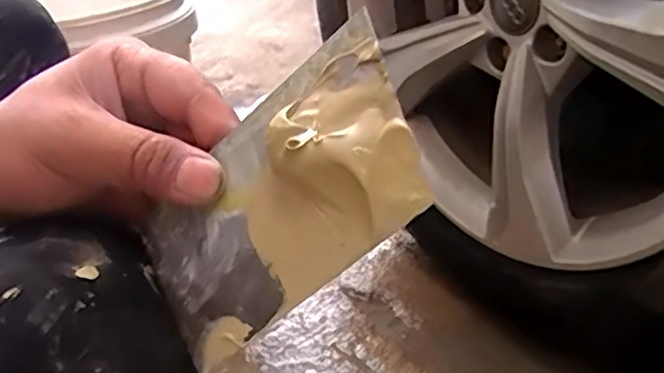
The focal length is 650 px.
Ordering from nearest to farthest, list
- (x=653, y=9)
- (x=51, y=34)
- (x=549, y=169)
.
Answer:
(x=653, y=9)
(x=51, y=34)
(x=549, y=169)

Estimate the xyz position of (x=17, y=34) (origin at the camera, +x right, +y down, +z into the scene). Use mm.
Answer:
(-267, -129, 535)

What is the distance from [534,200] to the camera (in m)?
0.645

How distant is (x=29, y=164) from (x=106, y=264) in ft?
0.162

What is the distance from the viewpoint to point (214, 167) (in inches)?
9.77

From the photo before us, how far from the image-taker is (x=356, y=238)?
0.712ft

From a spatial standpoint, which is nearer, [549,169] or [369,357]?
[549,169]

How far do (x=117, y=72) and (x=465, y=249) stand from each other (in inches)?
22.05

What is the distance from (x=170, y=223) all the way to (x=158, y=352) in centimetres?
5.2

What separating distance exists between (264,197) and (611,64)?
390mm

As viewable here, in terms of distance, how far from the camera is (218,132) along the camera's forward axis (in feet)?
0.841

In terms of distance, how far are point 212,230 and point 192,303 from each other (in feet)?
0.097

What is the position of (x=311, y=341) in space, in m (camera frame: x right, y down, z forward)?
(-0.024, 0.174, 0.728)

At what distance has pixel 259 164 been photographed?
0.243 meters

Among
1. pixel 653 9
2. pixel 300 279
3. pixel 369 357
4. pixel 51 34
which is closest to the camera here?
pixel 300 279

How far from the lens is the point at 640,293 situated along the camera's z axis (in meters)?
0.571

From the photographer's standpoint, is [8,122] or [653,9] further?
[653,9]

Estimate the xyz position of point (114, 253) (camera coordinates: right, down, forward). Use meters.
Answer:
(-0.088, 0.027, 0.257)

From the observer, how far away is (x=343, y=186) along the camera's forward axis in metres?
0.218

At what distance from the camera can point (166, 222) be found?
0.262m

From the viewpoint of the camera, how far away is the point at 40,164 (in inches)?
9.61

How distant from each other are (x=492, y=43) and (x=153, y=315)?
1.644 feet

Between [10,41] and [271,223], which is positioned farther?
[10,41]
